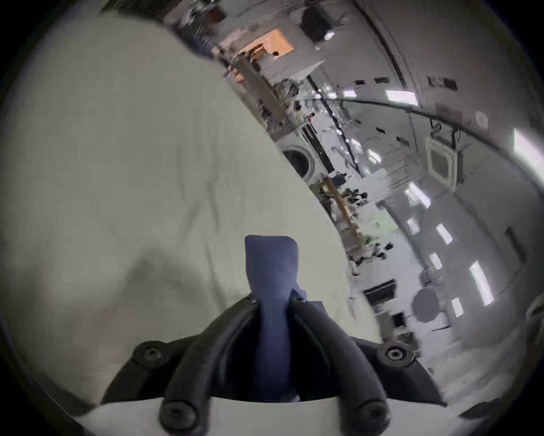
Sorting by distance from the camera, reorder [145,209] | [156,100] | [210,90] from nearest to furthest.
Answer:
[145,209] < [156,100] < [210,90]

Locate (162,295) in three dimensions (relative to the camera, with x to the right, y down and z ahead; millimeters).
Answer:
(-118, 82, 134)

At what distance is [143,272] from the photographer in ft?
0.434

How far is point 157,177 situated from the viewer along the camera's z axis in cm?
19.2

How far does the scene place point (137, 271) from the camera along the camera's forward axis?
0.128 metres

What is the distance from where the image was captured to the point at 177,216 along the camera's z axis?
7.29 inches

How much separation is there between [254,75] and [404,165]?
4.585 metres

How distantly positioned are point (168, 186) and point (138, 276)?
13.0cm

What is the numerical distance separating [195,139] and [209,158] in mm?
61

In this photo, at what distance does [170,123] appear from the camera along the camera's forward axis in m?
0.263

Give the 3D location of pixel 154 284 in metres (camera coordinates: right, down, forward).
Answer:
(-0.127, 0.071, 0.134)

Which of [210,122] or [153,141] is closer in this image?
[153,141]

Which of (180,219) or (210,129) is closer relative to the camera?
(180,219)

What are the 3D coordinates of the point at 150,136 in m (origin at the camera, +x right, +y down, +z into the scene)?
(-0.225, -0.151, 0.216)

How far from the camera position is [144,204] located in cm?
16.5

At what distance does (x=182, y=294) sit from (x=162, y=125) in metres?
0.322

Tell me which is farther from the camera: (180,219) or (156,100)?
(156,100)

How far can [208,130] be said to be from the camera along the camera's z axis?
0.322m

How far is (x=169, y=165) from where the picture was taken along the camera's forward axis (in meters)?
0.213

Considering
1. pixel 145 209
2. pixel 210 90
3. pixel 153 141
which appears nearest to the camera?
pixel 145 209

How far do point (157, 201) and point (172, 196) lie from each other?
23 millimetres

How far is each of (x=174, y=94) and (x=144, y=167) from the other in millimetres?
359
